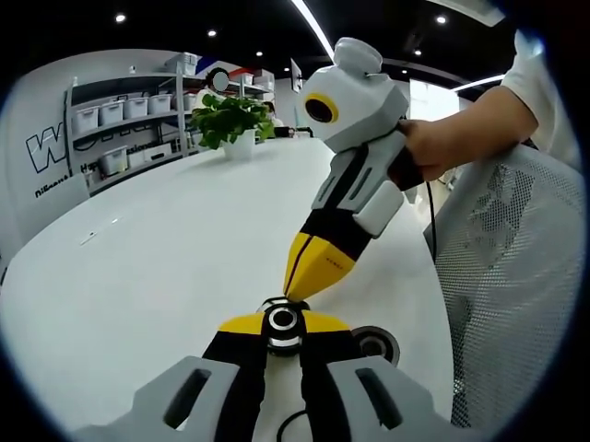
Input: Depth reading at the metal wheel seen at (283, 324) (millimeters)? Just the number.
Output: 123
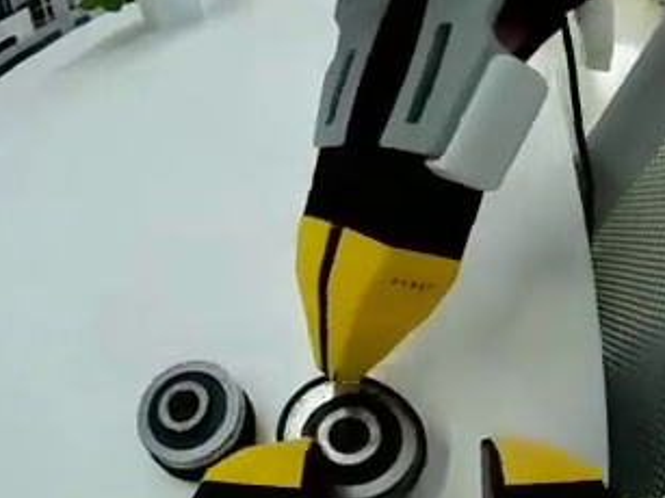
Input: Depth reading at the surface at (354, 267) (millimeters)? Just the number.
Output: 115
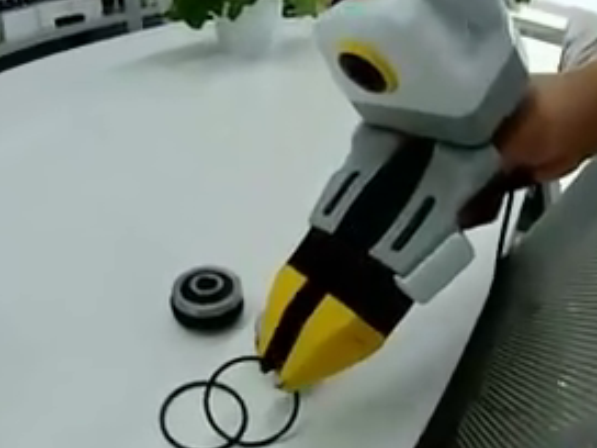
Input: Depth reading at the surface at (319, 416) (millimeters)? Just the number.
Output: 215
